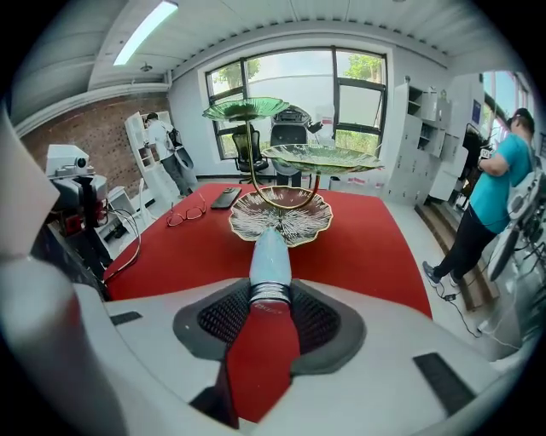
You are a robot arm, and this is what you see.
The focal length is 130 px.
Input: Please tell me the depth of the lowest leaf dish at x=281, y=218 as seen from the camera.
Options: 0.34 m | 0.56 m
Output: 0.34 m
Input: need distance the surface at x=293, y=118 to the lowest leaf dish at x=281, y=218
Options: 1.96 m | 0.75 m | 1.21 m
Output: 1.21 m
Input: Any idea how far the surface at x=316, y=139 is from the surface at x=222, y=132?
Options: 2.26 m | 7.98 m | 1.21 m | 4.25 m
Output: 2.26 m
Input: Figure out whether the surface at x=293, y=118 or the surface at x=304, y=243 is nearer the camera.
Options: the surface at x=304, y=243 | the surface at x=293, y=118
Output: the surface at x=304, y=243
